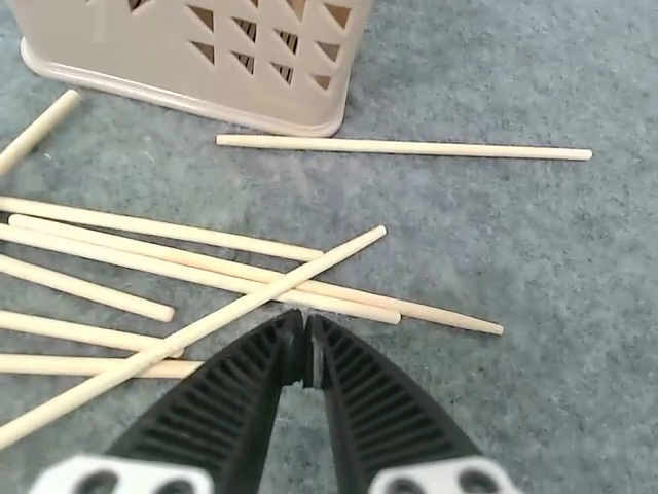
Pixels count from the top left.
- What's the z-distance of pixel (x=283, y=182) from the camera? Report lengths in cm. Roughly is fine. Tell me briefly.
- Pixel (x=283, y=182) is at a depth of 20 centimeters.
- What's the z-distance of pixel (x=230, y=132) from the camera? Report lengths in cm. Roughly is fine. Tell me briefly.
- Pixel (x=230, y=132) is at a depth of 21 centimeters.
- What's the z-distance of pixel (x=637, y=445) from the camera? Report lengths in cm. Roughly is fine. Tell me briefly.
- Pixel (x=637, y=445) is at a depth of 18 centimeters.
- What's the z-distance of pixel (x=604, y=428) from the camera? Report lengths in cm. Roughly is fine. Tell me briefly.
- Pixel (x=604, y=428) is at a depth of 18 centimeters.
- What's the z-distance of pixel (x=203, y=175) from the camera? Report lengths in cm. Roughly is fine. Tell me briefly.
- Pixel (x=203, y=175) is at a depth of 20 centimeters.
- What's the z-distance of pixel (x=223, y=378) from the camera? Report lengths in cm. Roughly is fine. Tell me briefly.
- Pixel (x=223, y=378) is at a depth of 10 centimeters.
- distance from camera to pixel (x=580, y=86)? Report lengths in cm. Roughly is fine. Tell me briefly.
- From where the picture was taken, pixel (x=580, y=86) is about 26 centimeters away.
